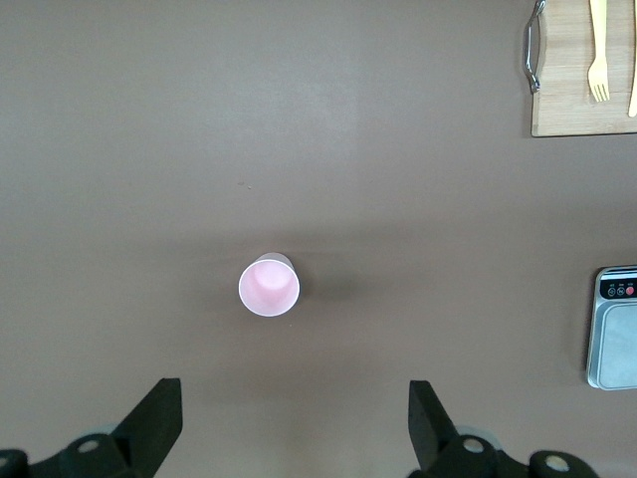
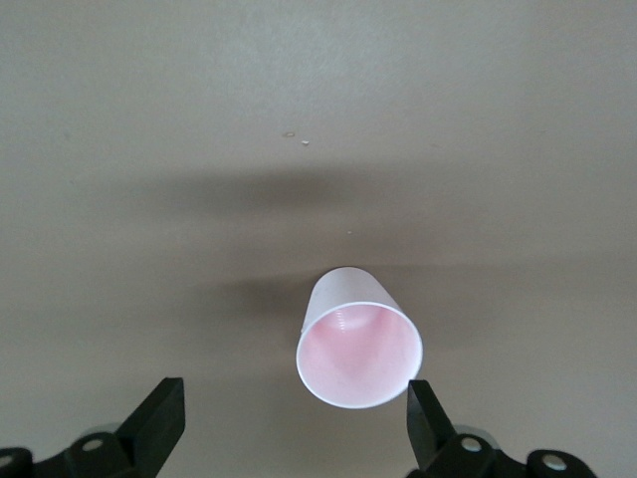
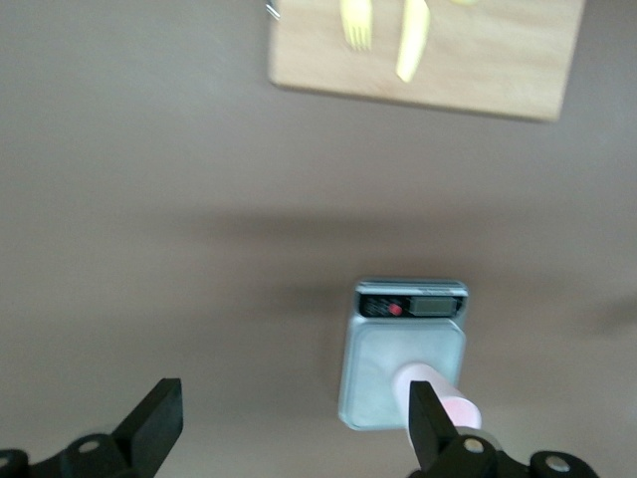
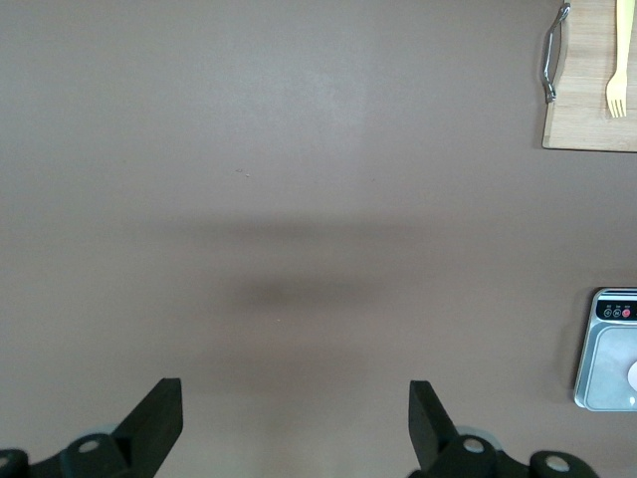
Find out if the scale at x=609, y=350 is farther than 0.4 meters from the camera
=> Yes.
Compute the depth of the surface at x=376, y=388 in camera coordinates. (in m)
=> 0.608 meters.
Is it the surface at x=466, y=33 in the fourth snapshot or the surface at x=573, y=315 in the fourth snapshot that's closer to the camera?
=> The surface at x=466, y=33 in the fourth snapshot.
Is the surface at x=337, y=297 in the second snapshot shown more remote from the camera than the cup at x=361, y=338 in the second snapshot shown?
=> No.
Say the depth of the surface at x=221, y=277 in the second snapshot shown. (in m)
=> 0.300 meters.
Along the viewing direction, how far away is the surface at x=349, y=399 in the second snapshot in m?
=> 0.247 meters.
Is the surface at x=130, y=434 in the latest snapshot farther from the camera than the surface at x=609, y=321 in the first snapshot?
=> No.
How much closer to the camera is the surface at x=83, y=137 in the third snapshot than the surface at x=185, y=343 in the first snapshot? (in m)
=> 0.207 meters.
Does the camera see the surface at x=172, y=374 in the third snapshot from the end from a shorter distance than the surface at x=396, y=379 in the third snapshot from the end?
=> No.
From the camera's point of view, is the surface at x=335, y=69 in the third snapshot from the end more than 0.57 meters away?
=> No.
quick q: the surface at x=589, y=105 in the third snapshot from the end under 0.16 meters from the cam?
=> No.
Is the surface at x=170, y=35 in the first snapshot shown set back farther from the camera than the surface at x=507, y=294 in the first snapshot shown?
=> No.
